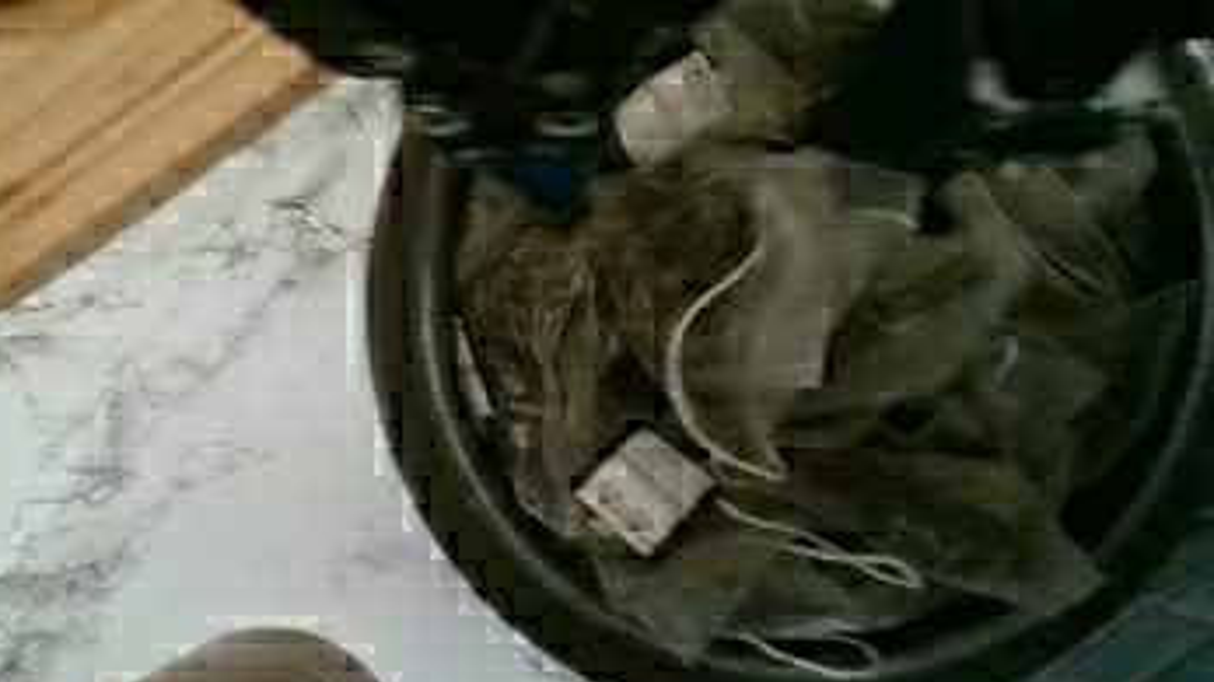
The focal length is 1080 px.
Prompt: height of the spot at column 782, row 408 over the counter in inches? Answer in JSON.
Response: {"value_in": 6.3}

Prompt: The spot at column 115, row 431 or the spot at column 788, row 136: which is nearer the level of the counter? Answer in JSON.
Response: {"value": "spot at column 115, row 431"}

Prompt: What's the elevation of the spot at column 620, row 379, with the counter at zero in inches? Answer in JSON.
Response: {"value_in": 5.9}

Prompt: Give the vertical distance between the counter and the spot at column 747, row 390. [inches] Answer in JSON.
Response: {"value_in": 6.4}

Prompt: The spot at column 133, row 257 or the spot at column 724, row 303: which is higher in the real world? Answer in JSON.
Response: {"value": "spot at column 724, row 303"}

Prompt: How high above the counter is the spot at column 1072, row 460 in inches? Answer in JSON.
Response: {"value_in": 5.4}

